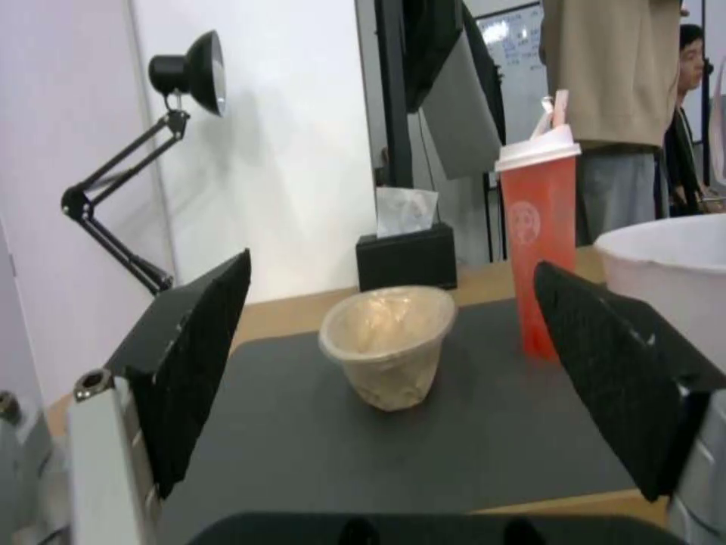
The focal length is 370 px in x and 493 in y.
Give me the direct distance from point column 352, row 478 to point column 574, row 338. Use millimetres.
251
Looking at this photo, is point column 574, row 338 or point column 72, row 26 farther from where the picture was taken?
point column 72, row 26
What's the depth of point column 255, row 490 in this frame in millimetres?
320
